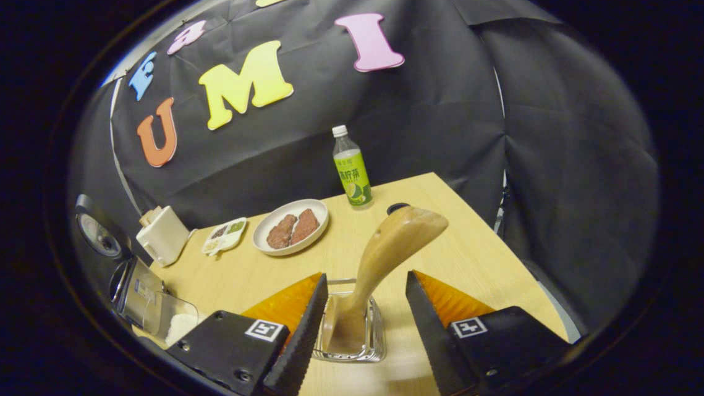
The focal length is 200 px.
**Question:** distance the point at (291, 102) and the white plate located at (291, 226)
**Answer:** 16.8 inches

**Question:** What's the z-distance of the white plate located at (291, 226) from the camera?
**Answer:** 18.2 inches

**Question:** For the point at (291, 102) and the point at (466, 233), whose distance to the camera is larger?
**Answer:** The point at (291, 102)

